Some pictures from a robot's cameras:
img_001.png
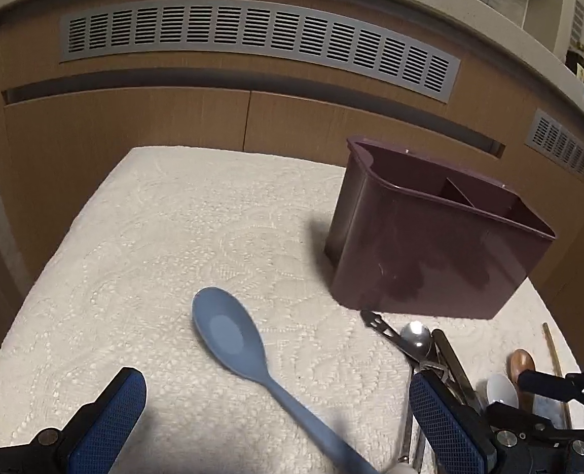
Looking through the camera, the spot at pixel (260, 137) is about 44.4cm away.
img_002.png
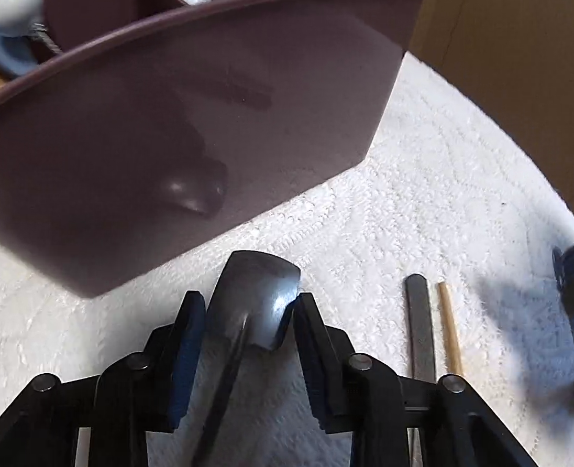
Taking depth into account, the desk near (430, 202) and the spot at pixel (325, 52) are 11.0cm apart.
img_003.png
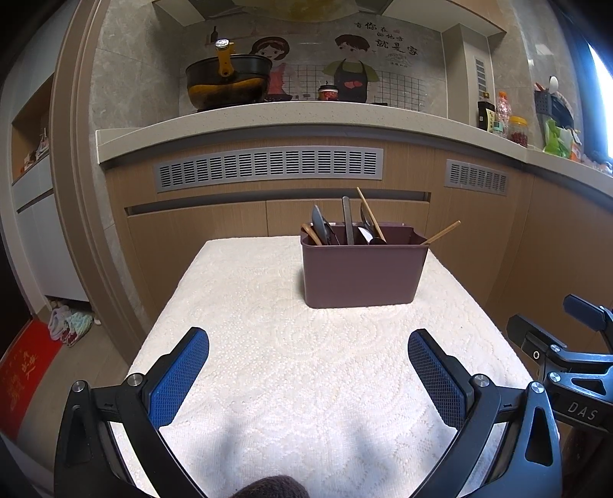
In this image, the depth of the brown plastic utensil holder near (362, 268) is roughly 31.8cm.
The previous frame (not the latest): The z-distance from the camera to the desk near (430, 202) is 16.4cm.
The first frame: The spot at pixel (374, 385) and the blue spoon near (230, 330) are 9.9cm apart.
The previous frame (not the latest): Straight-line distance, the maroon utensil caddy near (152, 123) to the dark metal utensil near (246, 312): 7.7cm.
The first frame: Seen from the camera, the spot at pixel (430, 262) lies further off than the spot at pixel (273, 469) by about 7.8cm.
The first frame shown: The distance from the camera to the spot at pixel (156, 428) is 13.0cm.
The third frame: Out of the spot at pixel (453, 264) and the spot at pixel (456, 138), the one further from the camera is the spot at pixel (453, 264).
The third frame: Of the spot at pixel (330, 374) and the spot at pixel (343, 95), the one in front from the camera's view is the spot at pixel (330, 374).
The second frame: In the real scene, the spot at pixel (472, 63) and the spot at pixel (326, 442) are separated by 77.3cm, point to point.
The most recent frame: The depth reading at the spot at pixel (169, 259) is 62.4cm.
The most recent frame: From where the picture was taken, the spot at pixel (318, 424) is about 19.0cm away.
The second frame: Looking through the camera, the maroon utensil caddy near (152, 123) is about 7.2cm away.
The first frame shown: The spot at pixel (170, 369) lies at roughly 16.1cm from the camera.
